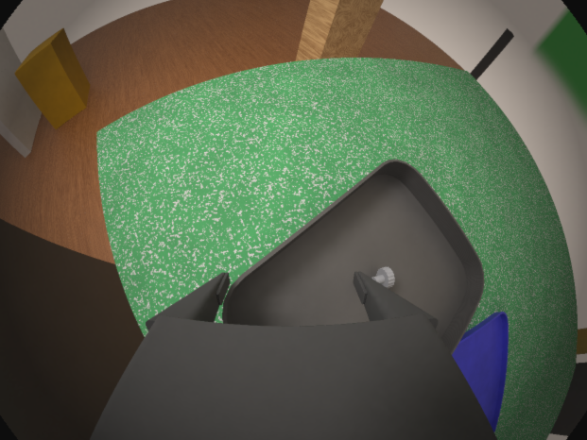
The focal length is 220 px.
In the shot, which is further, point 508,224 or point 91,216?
point 91,216

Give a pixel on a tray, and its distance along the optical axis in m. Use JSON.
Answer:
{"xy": [366, 244], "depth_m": 0.193}

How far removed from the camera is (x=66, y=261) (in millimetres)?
288

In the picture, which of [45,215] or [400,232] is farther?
[45,215]

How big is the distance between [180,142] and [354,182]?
0.622 feet

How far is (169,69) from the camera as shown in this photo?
3.473 ft

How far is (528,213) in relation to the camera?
307 mm

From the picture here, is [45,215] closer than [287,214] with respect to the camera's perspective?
No

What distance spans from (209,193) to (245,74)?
191 mm

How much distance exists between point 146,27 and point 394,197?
2.878 m

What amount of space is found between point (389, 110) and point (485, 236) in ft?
0.795

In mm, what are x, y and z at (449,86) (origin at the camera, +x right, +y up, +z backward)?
(416, 358, -397)

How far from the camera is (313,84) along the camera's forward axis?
265mm

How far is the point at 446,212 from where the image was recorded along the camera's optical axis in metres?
0.197

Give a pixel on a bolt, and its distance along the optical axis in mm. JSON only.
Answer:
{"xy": [385, 277], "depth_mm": 170}

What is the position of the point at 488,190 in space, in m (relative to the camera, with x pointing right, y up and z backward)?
(0.348, 0.055, -0.277)

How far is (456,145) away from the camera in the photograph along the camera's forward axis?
292 mm

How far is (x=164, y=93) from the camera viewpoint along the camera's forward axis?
974 millimetres

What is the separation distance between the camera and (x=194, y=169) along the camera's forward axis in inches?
7.52
